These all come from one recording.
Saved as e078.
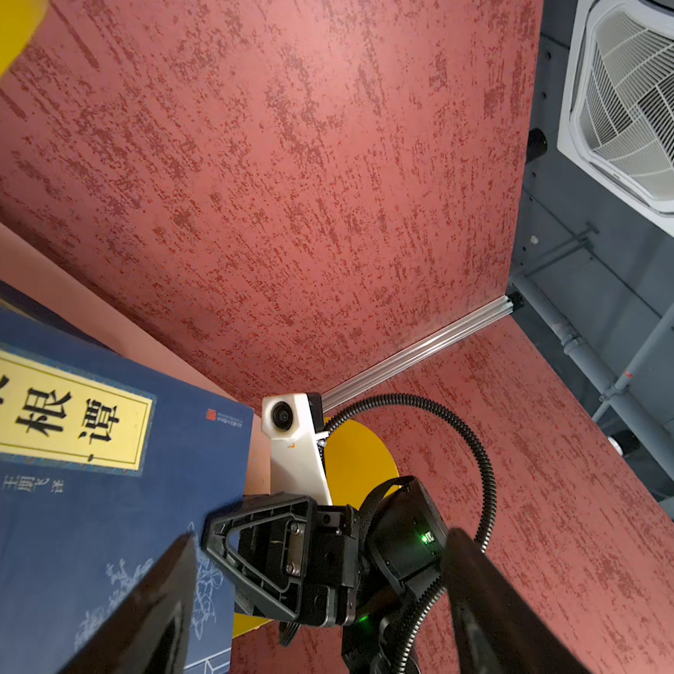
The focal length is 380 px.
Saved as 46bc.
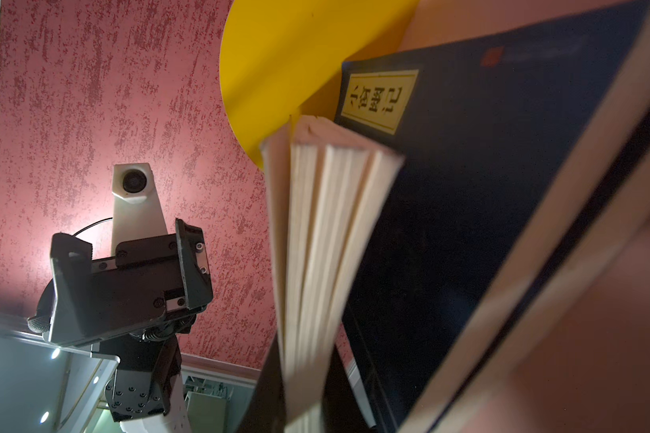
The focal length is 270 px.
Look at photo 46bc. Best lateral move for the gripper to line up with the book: right.
